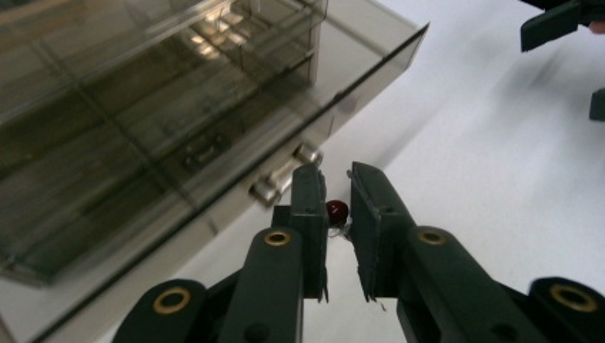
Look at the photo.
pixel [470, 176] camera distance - 231 mm.
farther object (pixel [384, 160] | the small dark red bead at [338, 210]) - Pixel [384, 160].
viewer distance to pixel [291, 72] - 238 mm.
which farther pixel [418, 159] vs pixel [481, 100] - Pixel [481, 100].
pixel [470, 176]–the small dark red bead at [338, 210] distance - 184 mm.
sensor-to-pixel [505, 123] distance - 260 mm.
